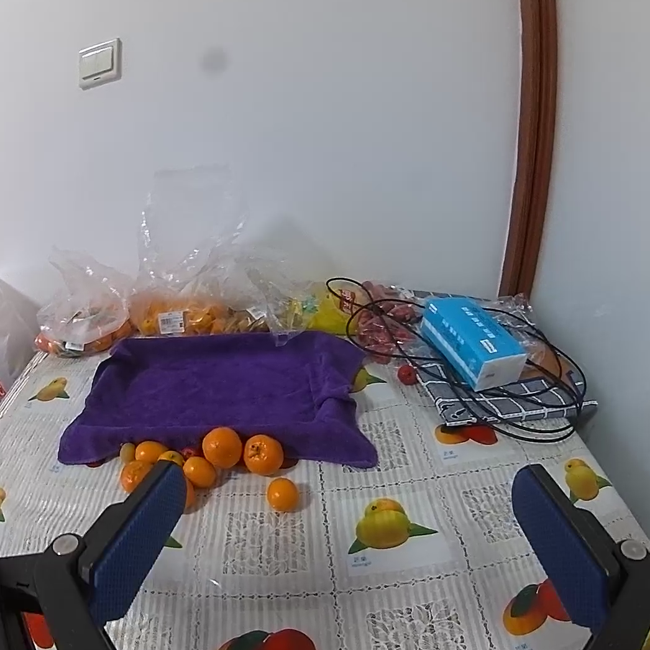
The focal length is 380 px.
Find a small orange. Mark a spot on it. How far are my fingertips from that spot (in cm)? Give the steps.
Where the fingertips would meet: pixel (353, 460), depth ≈ 12.9 cm
Small orange: pixel (265, 453), depth ≈ 37.9 cm
Ahead = object depth − fingertip depth = 37.9 − 12.9 = 25.0 cm
Right of the fingertips ≈ -8.9 cm
Down from the fingertips ≈ 6.5 cm
Total distance = √(ahead² + right² + down²) = √(25.0² + (-8.9)² + 6.5²) = 27.3 cm
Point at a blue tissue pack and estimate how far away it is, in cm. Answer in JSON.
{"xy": [478, 346], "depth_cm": 49.3}
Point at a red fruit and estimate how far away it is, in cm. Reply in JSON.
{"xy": [547, 599], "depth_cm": 26.4}
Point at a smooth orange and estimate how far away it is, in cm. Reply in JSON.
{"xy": [281, 492], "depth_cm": 35.0}
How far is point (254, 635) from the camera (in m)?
0.24
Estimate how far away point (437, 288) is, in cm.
76.8
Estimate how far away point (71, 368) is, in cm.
53.5
